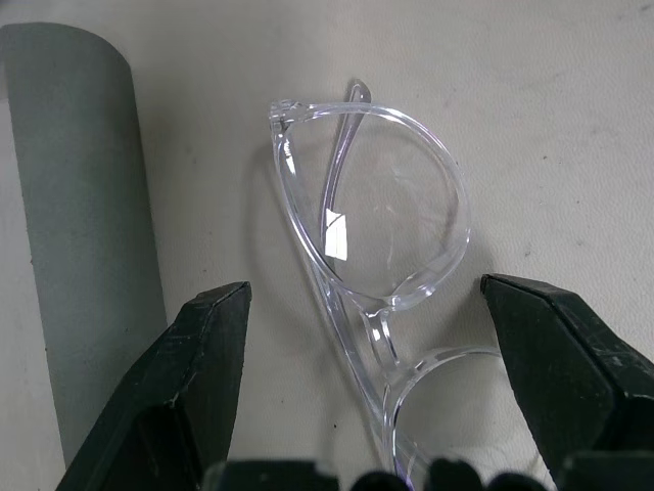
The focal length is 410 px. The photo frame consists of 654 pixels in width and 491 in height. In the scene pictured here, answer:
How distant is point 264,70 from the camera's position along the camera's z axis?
127 mm

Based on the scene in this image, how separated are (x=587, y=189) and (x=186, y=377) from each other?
110mm

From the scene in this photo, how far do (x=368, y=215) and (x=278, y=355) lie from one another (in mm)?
47

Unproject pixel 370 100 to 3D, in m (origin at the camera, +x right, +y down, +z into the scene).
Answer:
(0.013, -0.044, 0.120)

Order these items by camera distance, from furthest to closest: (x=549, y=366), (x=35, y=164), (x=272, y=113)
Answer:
(x=272, y=113) > (x=35, y=164) > (x=549, y=366)

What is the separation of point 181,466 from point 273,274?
0.201ft

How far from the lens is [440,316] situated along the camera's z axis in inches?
4.31

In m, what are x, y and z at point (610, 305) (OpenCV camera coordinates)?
(0.075, 0.015, 0.106)

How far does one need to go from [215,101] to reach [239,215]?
39 millimetres

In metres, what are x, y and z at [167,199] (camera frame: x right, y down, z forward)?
(-0.051, -0.015, 0.128)

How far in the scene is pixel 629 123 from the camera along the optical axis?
10.9 centimetres

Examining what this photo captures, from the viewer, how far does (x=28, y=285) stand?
0.098 meters

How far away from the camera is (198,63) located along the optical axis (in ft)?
0.431

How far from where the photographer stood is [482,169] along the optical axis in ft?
0.375

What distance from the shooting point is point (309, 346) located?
0.370 ft

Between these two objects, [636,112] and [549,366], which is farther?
[636,112]

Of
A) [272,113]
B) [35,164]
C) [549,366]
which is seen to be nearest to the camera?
[549,366]

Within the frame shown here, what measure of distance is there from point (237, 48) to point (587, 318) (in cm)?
12.3

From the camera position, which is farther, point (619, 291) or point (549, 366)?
point (619, 291)

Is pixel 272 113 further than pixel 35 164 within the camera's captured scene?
Yes

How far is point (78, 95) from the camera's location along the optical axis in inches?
4.46

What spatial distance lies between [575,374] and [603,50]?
0.314ft

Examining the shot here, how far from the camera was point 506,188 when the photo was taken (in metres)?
0.113
